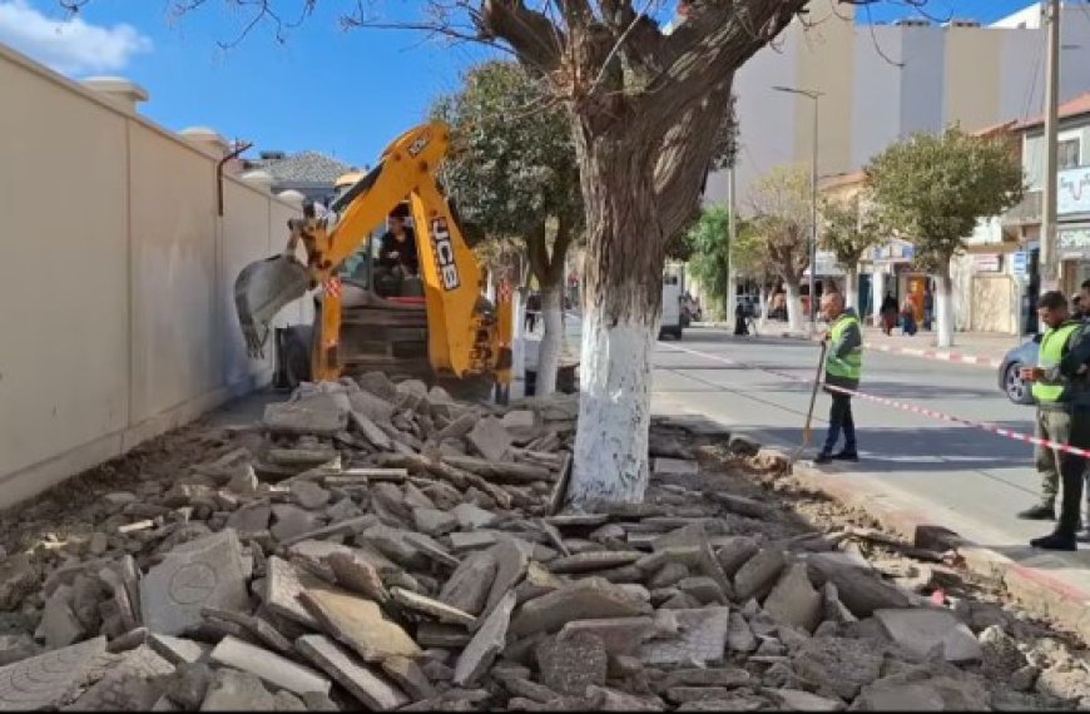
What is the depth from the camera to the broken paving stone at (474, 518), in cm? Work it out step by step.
Opposite edges: (452, 509), (490, 526)
Physical size across the view: about 24.9 cm
Size in the image = sqrt((490 - 452)^2 + (526 - 509)^2) = 42 px
Focal length: about 1120 px
Depth = focal length * physical size / size in the image = 1120 * 24.9 / 42 = 664.0 cm
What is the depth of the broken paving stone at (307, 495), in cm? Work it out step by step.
Opposite edges: (290, 494), (330, 494)
Physical size across the view: about 24.3 cm
Size in the image = 330 - 290 = 40 px
Depth = focal length * physical size / size in the image = 1120 * 24.3 / 40 = 680.4 cm
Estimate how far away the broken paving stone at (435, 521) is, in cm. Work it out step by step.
Opposite edges: (412, 519), (458, 523)
Physical size across the view: about 27.0 cm
Size in the image = sqrt((458 - 412)^2 + (523 - 519)^2) = 46 px
Depth = focal length * physical size / size in the image = 1120 * 27.0 / 46 = 657.4 cm
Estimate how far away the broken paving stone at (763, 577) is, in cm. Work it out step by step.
Opposite edges: (735, 597), (782, 550)
Physical size across the view: about 32.4 cm
Size in the image = sqrt((782 - 735)^2 + (597 - 550)^2) = 66 px
Depth = focal length * physical size / size in the image = 1120 * 32.4 / 66 = 549.8 cm
